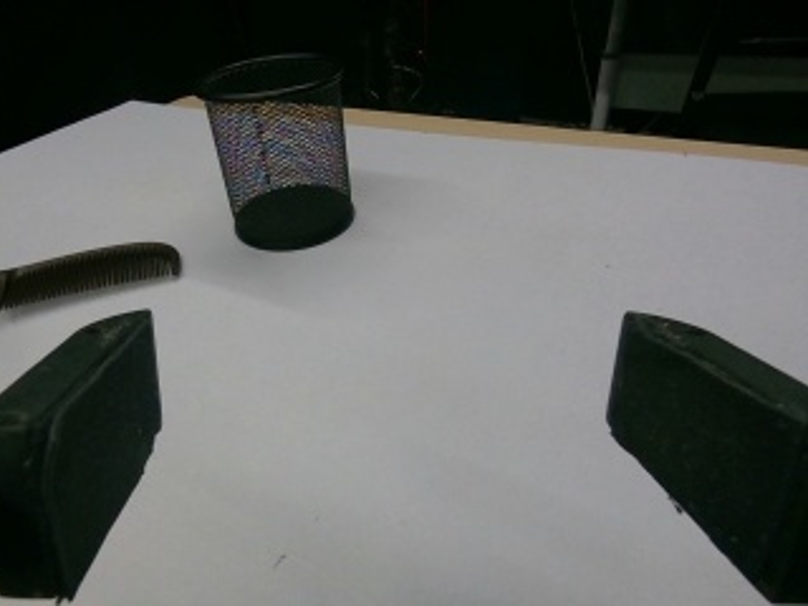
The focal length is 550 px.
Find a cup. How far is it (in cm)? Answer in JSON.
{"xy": [271, 94], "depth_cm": 29.0}
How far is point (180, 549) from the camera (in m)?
0.193
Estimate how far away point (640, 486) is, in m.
0.193
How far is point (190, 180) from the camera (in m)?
0.458
